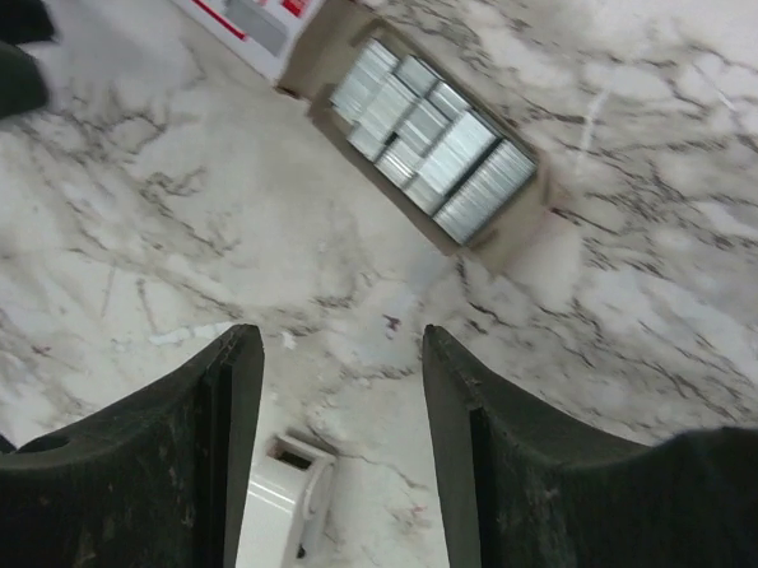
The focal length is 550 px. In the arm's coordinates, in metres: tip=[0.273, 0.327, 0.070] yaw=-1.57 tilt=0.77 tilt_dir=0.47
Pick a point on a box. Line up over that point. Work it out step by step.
Box: pixel (298, 29)
Spot straight below the gripper: (406, 289)
Offset right in the picture ≈ -0.029 m
Offset up in the picture ≈ 0.086 m
Picture right, in the arm's axes = (cos(yaw), sin(yaw)) = (cos(-1.57), sin(-1.57)) = (0.001, -1.000)
Picture up, in the arm's axes = (-sin(yaw), cos(yaw)) = (1.000, 0.001)
Move = offset right × picture right + offset up × picture up = -0.029 × (0.001, -1.000) + 0.086 × (1.000, 0.001) = (0.086, 0.029) m
New position = tip + move = (0.273, 0.327) + (0.086, 0.029) = (0.359, 0.356) m
Length of the move = √(0.086² + 0.029²) = 0.091 m
Lined up to begin with (within 0.02 m)? 0.091 ≥ 0.02, so no
